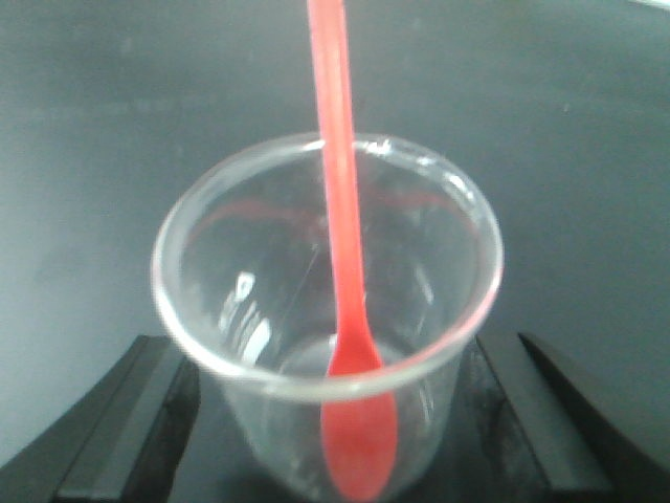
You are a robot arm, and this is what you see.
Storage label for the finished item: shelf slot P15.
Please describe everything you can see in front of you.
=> A clear, see-through cup is in the middle of the view with a red spoon standing in it. Two dark gripper fingers reach in from the lower left and lower right, and a dark surface fills the background.
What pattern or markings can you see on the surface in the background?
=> Mostly plain, with faint pale smudges
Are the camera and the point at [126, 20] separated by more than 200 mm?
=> yes
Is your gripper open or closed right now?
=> Open, fingers apart
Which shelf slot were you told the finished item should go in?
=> The finished item should go in shelf slot P15.
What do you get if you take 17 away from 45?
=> Taking 17 away from 45 leaves 28.
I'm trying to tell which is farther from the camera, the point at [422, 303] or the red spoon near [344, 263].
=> the point at [422, 303]
